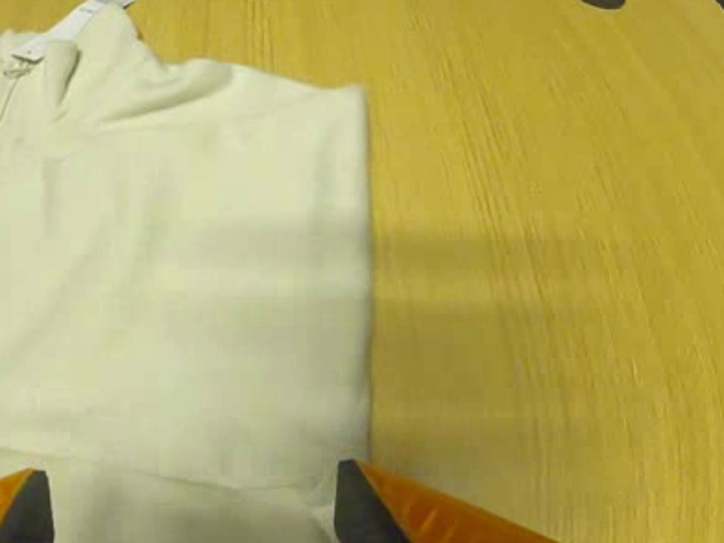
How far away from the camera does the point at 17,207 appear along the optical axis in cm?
30.7

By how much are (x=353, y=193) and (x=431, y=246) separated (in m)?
0.054

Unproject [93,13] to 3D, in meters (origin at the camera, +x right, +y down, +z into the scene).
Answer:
(-0.210, -0.240, 0.404)

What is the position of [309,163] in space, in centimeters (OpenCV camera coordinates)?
(-2.9, -6.9, 32.9)

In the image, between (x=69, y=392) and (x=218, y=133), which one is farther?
(x=218, y=133)

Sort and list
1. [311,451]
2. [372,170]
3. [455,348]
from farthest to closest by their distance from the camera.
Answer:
1. [372,170]
2. [455,348]
3. [311,451]

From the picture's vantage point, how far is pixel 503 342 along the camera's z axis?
0.298 metres

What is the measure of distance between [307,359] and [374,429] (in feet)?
0.165

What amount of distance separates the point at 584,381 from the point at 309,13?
1.133ft

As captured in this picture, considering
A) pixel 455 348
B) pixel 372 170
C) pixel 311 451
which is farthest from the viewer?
pixel 372 170

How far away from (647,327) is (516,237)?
9.7cm

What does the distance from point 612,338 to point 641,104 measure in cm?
20.2

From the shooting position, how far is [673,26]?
0.434 m

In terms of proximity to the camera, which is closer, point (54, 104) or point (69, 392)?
point (69, 392)

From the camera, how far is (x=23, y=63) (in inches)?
14.40

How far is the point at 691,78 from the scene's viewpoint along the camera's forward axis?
403 millimetres

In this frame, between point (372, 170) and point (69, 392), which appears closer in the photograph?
point (69, 392)

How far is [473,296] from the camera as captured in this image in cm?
30.9

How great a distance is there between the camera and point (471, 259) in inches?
12.58

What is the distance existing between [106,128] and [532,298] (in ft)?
0.921

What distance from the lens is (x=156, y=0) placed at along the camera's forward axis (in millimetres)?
421

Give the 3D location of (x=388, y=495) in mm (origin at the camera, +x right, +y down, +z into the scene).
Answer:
(10, 63, 139)

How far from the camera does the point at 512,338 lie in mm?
299
